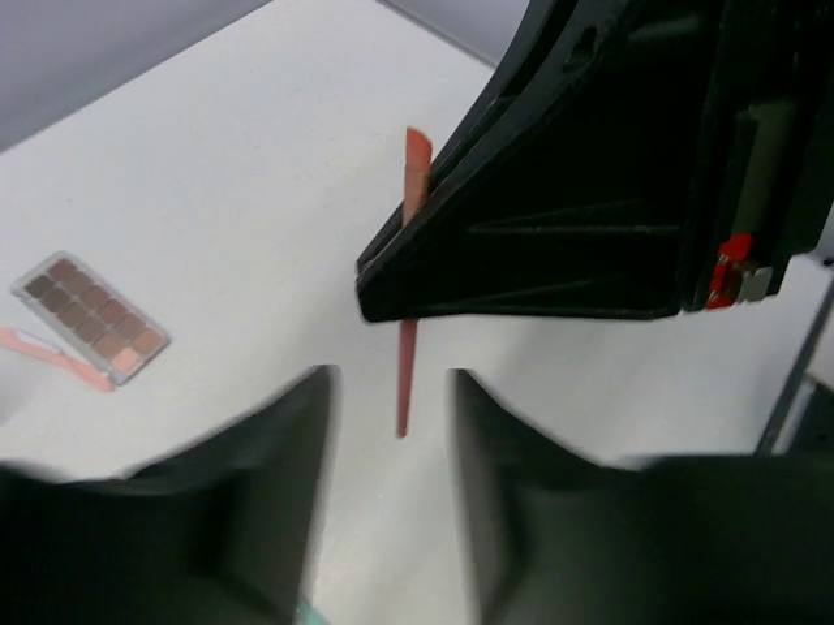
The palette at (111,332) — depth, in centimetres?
About 40.4 cm.
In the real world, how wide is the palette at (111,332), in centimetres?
About 5.3 cm across.
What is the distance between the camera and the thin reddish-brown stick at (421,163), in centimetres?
The depth is 12.8 cm.
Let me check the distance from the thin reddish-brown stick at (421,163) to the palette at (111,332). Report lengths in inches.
Somewhere around 14.6 in.
